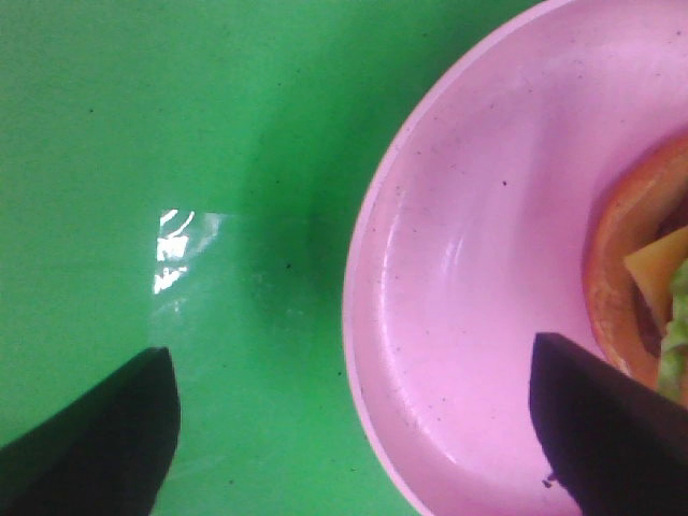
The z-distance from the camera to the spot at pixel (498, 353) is 20.4cm.
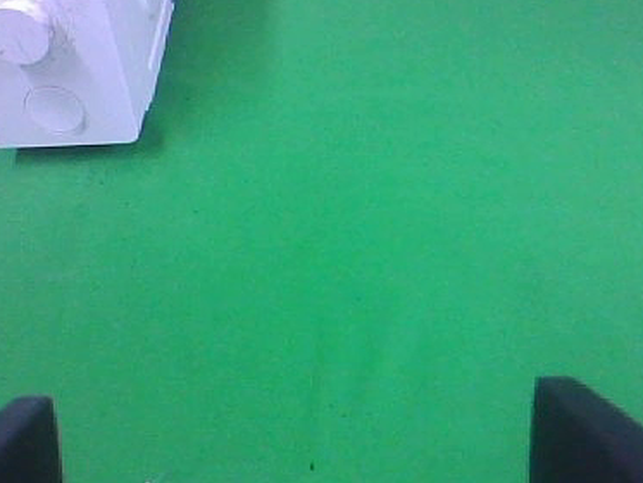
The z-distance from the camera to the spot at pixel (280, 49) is 61.0cm.
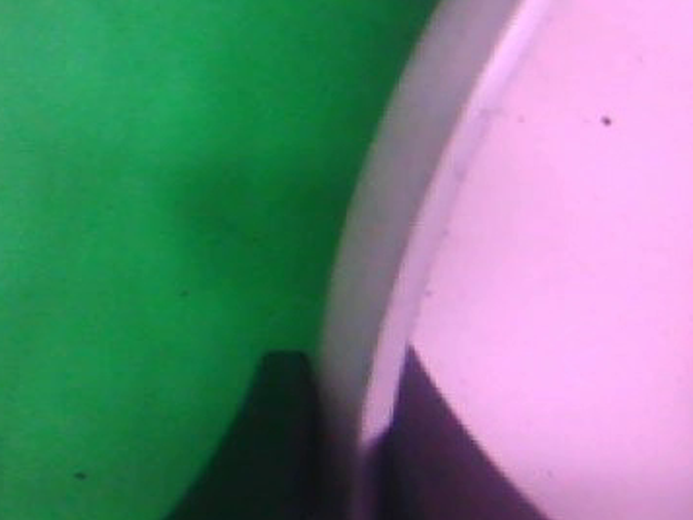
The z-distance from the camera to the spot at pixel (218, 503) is 8.5cm.
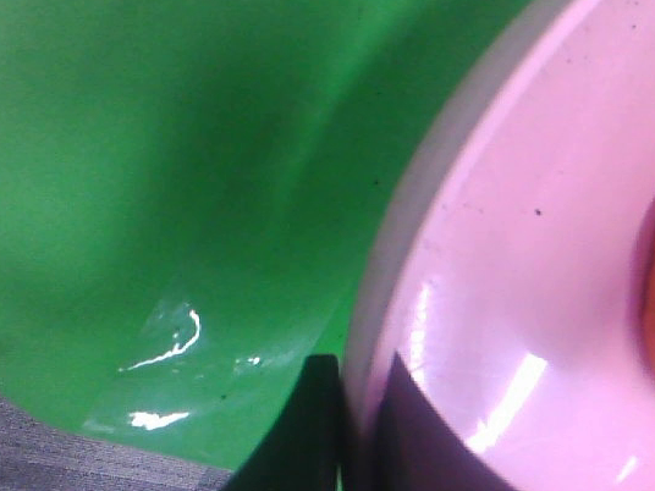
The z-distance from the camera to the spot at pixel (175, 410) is 20.7cm.
